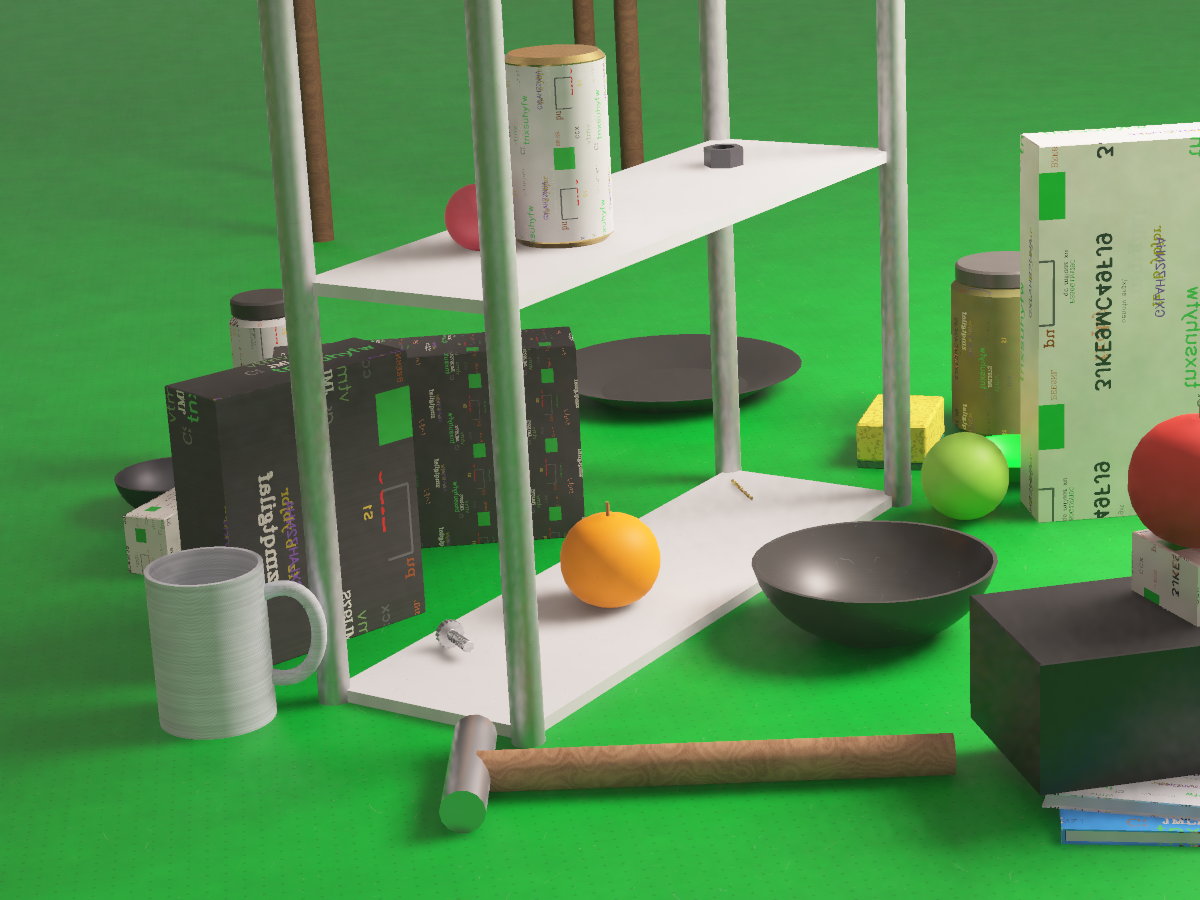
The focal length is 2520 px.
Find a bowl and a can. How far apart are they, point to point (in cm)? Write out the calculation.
Bowl: pixel (874, 575), depth: about 176.5 cm
Can: pixel (559, 145), depth: about 158.8 cm
Offset in the image plane: about 35.4 cm
Depth offset = 176.5 - 158.8 = 17.7 cm
Straight-line distance = sqrt(offset in the image plane^2 + depth offset^2) = sqrt(35.4^2 + 17.7^2) = 39.6 cm
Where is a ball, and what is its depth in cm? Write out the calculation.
Pixel: (965, 476)
Edges: (921, 476), (1008, 476)
Span in pixels = 1008 - 921 = 87 px
Physical span: about 6.5 cm
Distance = focal length * physical span / span in pixels = 2520 * 6.5 / 87 = 188.3 cm
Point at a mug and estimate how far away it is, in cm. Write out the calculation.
Pixel: (220, 641)
Edges: (229, 547), (249, 731)
Span in pixels = sqrt((249 - 229)^2 + (731 - 547)^2) = 185 px
Physical span: about 12.1 cm
Distance = focal length * physical span / span in pixels = 2520 * 12.1 / 185 = 164.8 cm
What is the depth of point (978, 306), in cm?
208.3
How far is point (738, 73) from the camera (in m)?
4.13
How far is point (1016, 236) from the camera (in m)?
2.86
